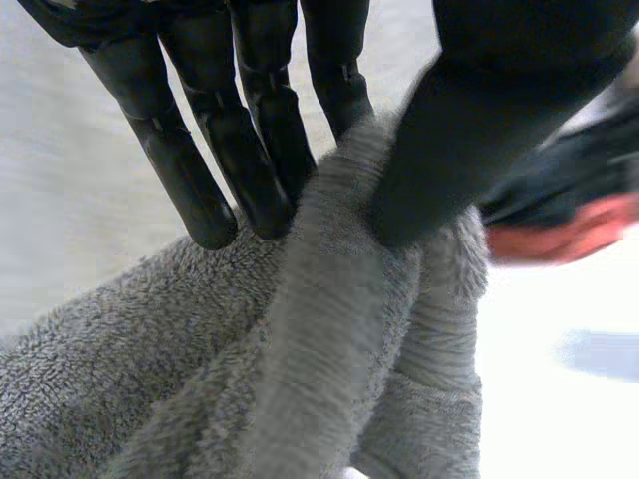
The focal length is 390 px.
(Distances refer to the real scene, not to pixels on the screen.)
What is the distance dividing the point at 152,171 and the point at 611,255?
64.7cm

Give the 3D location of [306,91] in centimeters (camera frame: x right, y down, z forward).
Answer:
(-2.9, -30.1, 77.5)

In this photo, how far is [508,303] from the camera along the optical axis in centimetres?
43.6

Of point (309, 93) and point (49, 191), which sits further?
point (309, 93)

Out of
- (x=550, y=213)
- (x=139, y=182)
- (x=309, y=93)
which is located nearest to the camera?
(x=550, y=213)

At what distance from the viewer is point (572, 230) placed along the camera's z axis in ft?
1.622

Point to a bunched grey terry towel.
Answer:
[329, 379]

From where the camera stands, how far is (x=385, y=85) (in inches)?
36.46

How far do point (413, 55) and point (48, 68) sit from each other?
31.83 inches

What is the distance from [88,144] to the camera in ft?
1.756

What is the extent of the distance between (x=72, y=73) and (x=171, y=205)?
21.5 centimetres

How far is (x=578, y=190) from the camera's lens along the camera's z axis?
49.8 cm

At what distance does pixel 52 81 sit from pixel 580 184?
0.699m

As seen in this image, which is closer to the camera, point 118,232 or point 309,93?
point 118,232

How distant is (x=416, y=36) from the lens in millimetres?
1000

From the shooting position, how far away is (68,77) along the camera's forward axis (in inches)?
20.44

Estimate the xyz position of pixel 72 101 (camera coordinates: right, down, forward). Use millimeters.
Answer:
(-334, -191, 522)

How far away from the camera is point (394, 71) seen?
947 millimetres
